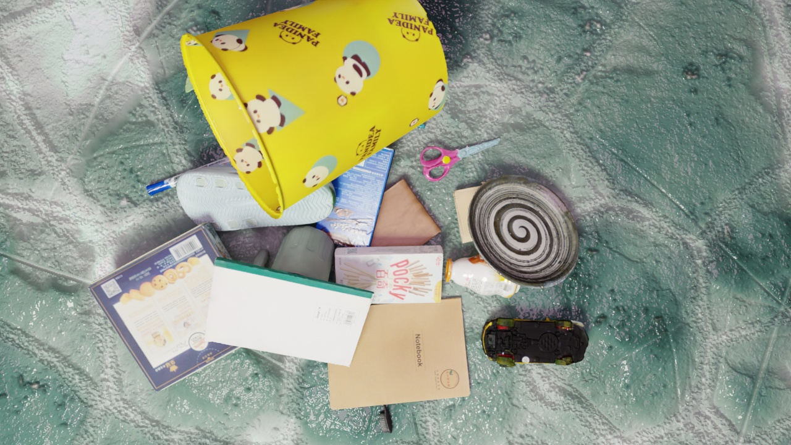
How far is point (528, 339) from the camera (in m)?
0.823
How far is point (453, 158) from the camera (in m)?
0.870
